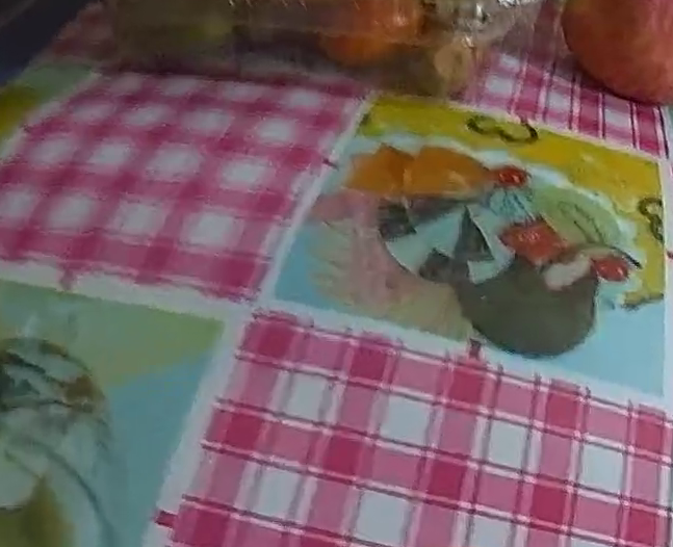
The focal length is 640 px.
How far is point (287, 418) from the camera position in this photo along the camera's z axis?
6.20 inches

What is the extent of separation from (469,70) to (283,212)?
0.099 meters

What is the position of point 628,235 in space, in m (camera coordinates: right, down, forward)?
(0.097, -0.017, 0.203)

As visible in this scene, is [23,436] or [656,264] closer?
[23,436]

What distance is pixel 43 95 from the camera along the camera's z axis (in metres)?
0.257

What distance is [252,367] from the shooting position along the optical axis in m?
0.167

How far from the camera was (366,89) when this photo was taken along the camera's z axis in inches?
9.89

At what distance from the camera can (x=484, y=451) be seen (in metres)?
0.152

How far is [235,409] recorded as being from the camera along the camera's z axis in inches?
6.27

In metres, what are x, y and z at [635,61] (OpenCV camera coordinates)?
(0.118, -0.099, 0.245)

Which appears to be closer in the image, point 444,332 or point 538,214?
point 444,332

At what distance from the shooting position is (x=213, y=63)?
261mm

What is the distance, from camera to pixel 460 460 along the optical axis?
0.150 metres

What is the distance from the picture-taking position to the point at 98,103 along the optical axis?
24.7 cm

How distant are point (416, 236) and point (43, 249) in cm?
12.0

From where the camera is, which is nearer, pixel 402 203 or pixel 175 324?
pixel 175 324

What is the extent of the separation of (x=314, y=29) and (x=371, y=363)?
0.145 metres

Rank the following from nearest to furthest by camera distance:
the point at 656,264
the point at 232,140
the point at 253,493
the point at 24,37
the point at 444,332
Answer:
the point at 253,493 < the point at 444,332 < the point at 656,264 < the point at 232,140 < the point at 24,37

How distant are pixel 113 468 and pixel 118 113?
147mm

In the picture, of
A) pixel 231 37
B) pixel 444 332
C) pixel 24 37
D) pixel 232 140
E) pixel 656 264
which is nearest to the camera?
pixel 444 332

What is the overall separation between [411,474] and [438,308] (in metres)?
0.051

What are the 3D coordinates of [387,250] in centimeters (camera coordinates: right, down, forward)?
(1.5, -0.7, 19.2)
